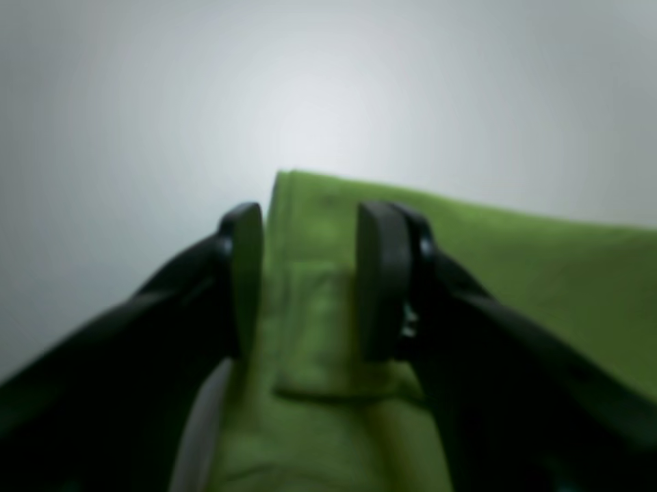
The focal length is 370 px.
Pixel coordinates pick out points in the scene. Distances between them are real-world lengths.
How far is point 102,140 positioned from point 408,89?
135 mm

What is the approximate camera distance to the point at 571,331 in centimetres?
15.0

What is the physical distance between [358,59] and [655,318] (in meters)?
0.17

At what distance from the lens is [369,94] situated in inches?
6.49

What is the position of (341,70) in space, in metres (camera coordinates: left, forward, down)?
(-0.006, 0.167, -0.078)

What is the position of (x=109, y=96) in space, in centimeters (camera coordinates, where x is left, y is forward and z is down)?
(9.7, 16.0, -6.6)

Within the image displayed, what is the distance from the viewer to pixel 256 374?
137 millimetres

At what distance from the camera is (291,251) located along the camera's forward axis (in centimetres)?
14.3

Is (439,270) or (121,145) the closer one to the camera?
(439,270)

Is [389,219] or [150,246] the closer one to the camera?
[389,219]

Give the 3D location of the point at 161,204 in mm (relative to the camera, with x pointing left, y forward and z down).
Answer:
(69, 151, -17)

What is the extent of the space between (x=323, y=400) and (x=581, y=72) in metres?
0.18

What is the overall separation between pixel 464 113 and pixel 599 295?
0.09 meters

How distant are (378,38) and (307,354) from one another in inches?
5.59

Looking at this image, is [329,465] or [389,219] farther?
[329,465]

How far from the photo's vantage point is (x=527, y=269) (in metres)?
0.15

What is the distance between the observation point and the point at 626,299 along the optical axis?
15.5cm

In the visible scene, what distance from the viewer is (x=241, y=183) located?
0.15 meters

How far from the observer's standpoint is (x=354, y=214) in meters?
0.15

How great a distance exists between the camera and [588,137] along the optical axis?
169 millimetres

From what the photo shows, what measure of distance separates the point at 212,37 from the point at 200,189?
72mm
